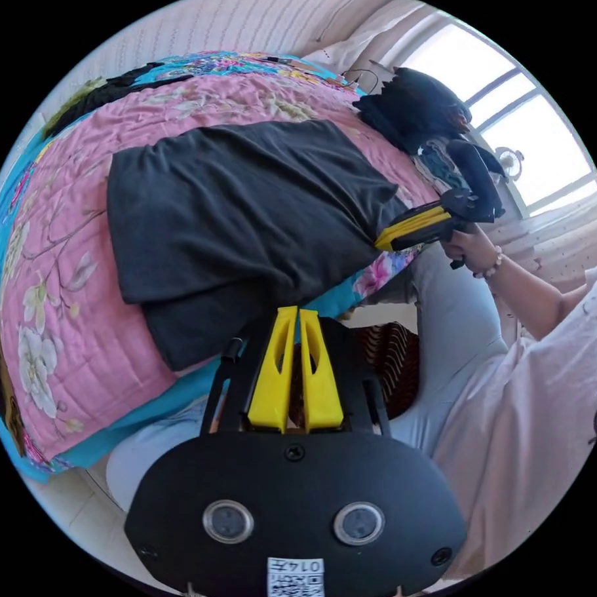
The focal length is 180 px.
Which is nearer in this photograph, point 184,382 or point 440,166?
point 184,382

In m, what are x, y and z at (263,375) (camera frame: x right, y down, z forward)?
(-0.015, 0.033, 0.074)

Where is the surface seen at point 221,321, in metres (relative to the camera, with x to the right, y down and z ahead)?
(-0.079, 0.023, 0.178)

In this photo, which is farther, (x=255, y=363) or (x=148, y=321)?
(x=148, y=321)

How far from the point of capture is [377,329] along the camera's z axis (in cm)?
37.3

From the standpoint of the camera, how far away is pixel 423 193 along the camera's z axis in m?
0.423

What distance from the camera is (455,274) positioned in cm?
31.9

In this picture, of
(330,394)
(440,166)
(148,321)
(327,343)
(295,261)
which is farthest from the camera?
(440,166)

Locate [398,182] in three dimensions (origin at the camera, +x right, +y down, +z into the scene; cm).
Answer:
(25.0, -29.7, 37.4)

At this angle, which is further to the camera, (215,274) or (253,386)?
(215,274)

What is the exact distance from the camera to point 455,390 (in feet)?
0.623

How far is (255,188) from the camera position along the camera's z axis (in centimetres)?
21.5

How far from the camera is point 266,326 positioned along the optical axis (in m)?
0.102

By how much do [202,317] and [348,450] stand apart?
17.0 centimetres

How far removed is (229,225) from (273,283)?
8.5cm

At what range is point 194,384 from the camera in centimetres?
17.3

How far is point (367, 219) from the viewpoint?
10.92 inches

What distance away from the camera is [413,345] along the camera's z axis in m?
0.330

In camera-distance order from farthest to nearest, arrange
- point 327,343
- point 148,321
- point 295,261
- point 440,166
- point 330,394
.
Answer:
point 440,166 > point 295,261 > point 148,321 > point 327,343 > point 330,394

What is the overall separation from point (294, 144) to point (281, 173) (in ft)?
0.357

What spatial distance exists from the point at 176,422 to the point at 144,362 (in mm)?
92

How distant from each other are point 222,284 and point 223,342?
59mm

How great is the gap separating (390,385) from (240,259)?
12.43 inches
